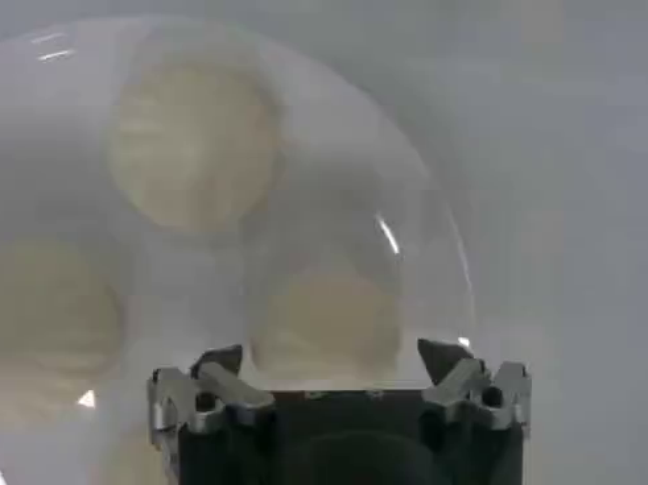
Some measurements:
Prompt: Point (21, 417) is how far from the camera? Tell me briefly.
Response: Approximately 8.0 in.

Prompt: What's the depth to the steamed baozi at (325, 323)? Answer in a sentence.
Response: I'd estimate 9.6 in.

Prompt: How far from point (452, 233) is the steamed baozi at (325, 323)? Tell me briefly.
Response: Roughly 3.6 in.

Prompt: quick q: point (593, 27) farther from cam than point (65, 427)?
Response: yes

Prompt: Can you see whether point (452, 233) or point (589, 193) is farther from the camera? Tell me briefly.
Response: Looks like point (589, 193).

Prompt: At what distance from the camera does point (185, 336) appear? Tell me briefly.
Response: Looks like 8.9 in.

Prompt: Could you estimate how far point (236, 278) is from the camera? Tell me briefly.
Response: Roughly 9.2 in from the viewpoint.

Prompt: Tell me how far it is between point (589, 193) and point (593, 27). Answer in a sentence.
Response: They're about 4.6 in apart.

